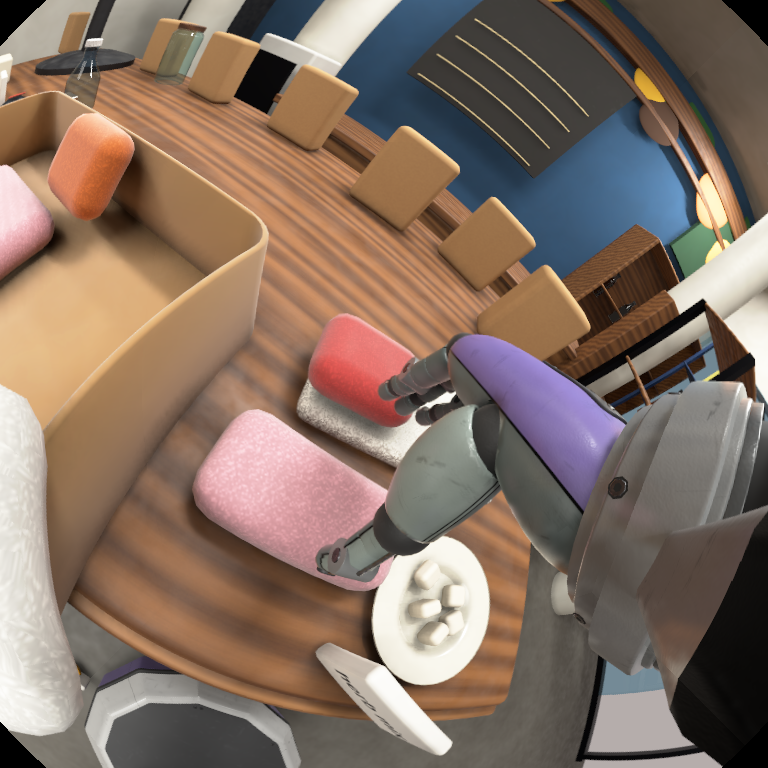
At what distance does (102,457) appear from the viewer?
124 millimetres

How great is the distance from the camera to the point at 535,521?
0.057 meters

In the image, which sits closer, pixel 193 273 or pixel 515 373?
pixel 515 373

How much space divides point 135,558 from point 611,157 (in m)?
3.297

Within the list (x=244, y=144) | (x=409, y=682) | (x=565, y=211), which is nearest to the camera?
(x=409, y=682)

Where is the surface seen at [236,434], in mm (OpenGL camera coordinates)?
(-109, -37, -207)

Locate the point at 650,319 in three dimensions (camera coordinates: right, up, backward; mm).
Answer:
(1408, 341, -1174)

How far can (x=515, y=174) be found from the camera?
205.0cm

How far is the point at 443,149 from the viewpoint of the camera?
208.2 centimetres

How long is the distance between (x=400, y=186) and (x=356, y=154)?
88.6 centimetres

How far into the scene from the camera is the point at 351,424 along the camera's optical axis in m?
0.308

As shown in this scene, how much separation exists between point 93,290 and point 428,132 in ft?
9.246

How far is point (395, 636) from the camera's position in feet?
0.750

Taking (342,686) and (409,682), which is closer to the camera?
(342,686)

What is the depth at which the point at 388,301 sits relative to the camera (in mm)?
510

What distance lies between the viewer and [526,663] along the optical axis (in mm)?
1197

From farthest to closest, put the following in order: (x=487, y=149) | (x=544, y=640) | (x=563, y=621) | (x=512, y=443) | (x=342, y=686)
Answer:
1. (x=487, y=149)
2. (x=563, y=621)
3. (x=544, y=640)
4. (x=342, y=686)
5. (x=512, y=443)

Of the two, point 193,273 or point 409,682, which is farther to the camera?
point 193,273

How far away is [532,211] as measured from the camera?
2.225 metres

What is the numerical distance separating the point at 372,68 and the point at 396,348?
2.990m

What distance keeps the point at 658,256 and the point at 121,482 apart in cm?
276.6

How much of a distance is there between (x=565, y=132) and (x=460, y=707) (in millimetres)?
2774

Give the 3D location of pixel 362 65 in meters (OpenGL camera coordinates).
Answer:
(-0.187, 2.763, -1.641)
